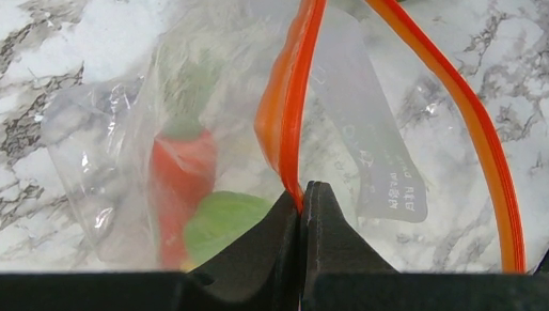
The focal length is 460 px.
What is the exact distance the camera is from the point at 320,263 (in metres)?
0.08

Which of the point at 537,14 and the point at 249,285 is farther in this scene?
the point at 537,14

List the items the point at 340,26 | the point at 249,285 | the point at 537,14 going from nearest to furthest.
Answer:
the point at 249,285 → the point at 340,26 → the point at 537,14

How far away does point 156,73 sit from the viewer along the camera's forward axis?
1.323 feet

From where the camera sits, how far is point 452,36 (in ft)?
1.69

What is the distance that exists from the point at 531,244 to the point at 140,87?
0.41 metres

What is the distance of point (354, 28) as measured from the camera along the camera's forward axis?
0.48 m

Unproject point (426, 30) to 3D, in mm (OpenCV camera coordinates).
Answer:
(174, -143, 508)

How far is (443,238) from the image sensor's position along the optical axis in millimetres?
427

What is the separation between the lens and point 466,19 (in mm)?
530

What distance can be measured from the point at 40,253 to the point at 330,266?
323mm

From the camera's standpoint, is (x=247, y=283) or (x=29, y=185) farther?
(x=29, y=185)

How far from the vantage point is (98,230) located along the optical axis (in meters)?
0.36

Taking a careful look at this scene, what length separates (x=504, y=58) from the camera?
0.52 m

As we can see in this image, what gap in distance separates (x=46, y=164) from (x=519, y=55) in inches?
20.32

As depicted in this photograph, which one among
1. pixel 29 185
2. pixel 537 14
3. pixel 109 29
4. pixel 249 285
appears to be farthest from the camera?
pixel 537 14

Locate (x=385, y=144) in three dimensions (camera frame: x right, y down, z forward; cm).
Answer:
(10.8, -1.0, 44.3)

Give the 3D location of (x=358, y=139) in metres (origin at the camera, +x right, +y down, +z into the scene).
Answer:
(0.081, -0.015, 0.437)

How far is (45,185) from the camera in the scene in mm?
364

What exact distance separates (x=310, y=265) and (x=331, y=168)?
34.3 centimetres

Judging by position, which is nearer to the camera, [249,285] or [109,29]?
[249,285]

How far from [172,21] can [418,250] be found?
309mm

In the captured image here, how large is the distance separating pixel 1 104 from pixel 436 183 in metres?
0.38
